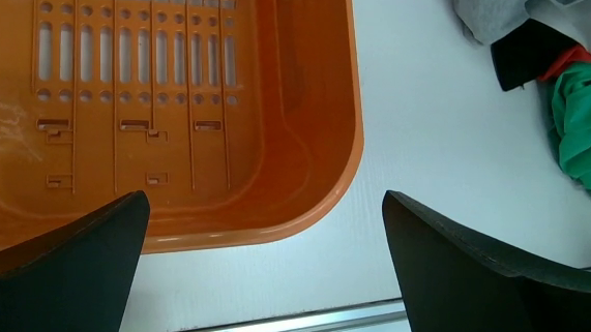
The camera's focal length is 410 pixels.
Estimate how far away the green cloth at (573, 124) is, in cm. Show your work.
True span ≈ 14.8 cm
Endpoints: (573, 64), (573, 178)
Apparent span = 178 − 64 = 114 px
Distance from the camera = focal length × true span ÷ apparent span = 410 × 14.8 ÷ 114 = 53.2 cm
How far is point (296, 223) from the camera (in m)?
0.227
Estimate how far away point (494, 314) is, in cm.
7.7
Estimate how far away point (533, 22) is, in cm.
49.7
